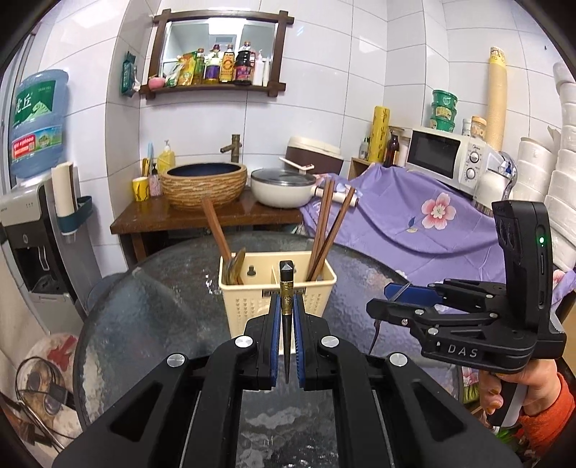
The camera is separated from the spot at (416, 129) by 89.2 cm.
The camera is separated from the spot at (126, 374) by 23.5 cm.
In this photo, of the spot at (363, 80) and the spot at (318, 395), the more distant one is the spot at (363, 80).
